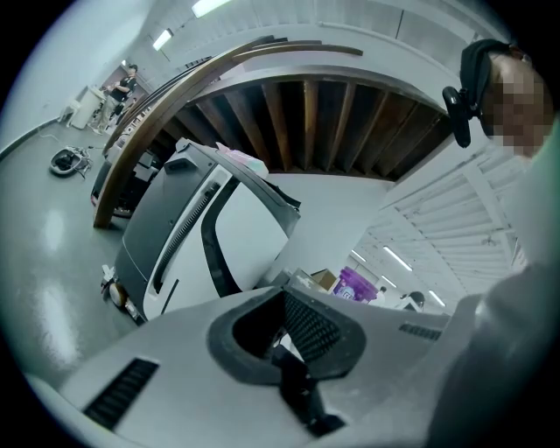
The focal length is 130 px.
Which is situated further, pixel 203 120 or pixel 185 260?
pixel 203 120

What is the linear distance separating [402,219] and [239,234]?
3.047 meters

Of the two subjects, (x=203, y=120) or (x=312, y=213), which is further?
(x=312, y=213)

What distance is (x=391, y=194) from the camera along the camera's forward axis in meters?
1.635

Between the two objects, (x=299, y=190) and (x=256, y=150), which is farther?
(x=299, y=190)

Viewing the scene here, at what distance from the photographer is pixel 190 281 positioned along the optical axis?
0.393 m

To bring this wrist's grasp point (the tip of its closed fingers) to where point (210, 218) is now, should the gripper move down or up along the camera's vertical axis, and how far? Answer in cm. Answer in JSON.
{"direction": "up", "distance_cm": 6.6}

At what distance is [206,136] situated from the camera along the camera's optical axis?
45.78 inches

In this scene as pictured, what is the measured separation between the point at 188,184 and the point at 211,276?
0.339 m

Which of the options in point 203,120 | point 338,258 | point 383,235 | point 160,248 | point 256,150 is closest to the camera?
point 160,248

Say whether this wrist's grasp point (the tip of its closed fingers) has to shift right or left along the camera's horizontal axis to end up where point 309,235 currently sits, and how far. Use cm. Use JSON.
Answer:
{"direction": "right", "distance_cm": 36.0}

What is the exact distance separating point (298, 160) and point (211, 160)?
4.539 feet

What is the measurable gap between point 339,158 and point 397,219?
6.461ft

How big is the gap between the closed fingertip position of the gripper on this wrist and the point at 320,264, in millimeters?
1652

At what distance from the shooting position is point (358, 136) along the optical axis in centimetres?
100.5

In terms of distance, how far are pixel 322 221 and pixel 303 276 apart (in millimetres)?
1174

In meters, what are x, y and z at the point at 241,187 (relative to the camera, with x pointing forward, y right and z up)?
(0.425, -0.129, 0.115)

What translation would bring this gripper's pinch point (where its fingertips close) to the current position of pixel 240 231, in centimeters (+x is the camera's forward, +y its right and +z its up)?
(32.2, -14.3, 2.1)

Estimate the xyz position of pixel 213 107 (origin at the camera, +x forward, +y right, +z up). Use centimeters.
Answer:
(84.5, -57.0, 98.6)

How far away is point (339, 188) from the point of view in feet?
5.447

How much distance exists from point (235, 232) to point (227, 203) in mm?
100

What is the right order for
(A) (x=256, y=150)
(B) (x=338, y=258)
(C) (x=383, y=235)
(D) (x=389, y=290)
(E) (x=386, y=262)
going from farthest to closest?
(D) (x=389, y=290), (E) (x=386, y=262), (C) (x=383, y=235), (B) (x=338, y=258), (A) (x=256, y=150)

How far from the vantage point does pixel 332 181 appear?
5.518ft

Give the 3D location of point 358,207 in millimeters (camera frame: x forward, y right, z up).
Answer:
(1610, 1040, 189)

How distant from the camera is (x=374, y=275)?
188.57 inches

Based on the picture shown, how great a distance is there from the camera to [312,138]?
3.952 feet

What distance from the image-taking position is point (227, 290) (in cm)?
42.8
